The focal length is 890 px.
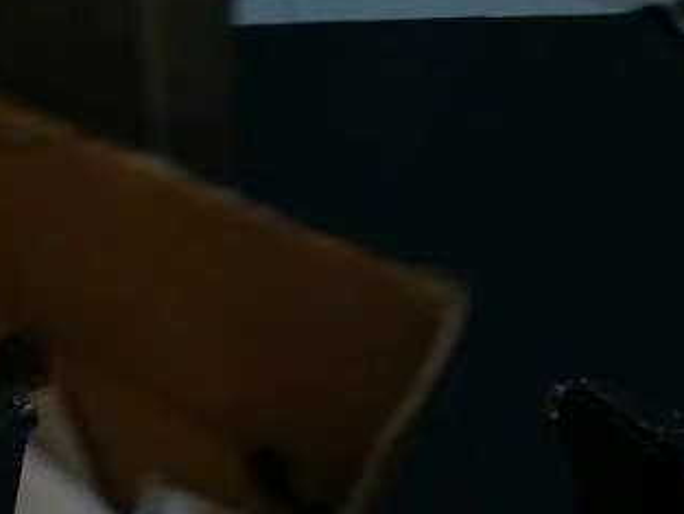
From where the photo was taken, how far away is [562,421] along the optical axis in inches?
4.59

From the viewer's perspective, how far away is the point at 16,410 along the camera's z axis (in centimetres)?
10.3

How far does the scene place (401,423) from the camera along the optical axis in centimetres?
34.5

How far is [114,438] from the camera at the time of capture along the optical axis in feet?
1.729

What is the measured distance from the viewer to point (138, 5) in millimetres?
572

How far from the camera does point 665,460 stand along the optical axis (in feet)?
0.296

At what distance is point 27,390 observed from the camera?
0.482 metres

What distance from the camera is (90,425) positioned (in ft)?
1.746
